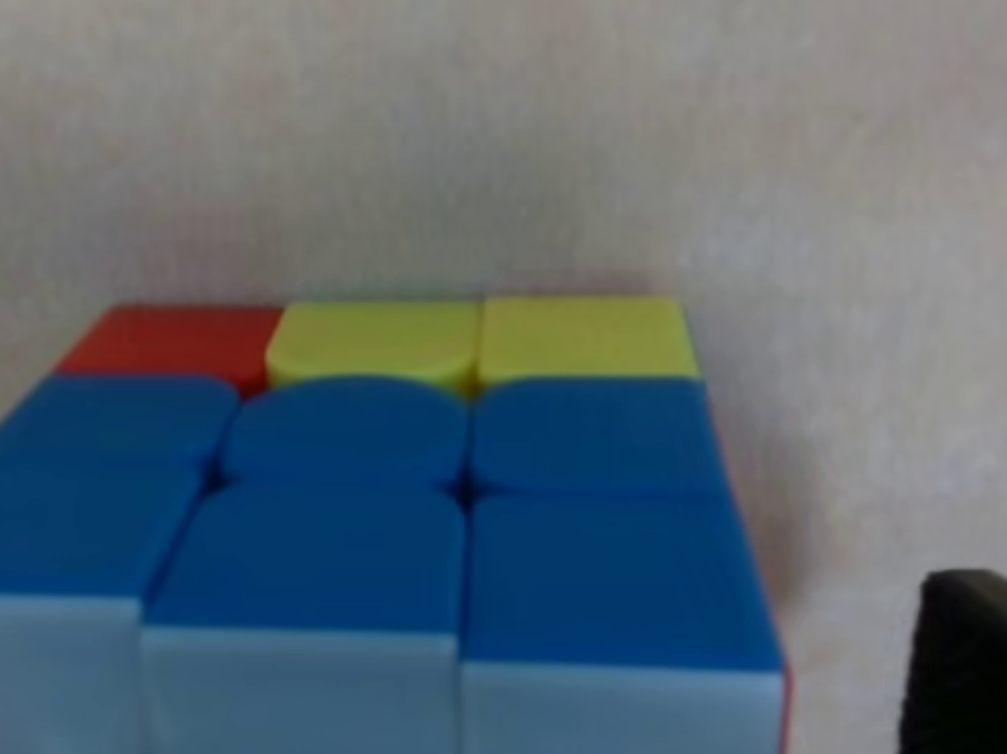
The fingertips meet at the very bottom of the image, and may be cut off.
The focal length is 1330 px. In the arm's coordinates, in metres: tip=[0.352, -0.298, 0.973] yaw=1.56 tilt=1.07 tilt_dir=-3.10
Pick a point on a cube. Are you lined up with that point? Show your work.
Cube: at (343, 574)
Spot straight below the gripper: (432, 723)
Error right in the picture ≈ -0.004 m
Error up in the picture ≈ -0.003 m
Picture right, in the arm's axes = (cos(yaw), sin(yaw)) = (cos(1.56), sin(1.56)) = (0.011, 1.000)
Picture up, in the arm's axes = (-sin(yaw), cos(yaw)) = (-1.000, 0.011)
Move = error right × picture right + error up × picture up = -0.004 × (0.011, 1.000) + (-0.003) × (-1.000, 0.011) = (0.003, -0.004) m
Target = tip + move = (0.352, -0.298) + (0.003, -0.004) = (0.355, -0.302) m
Length of the move = √(0.003² + (-0.004)²) = 0.005 m
Lined up (within 0.02 m)? 0.005 < 0.02, so yes
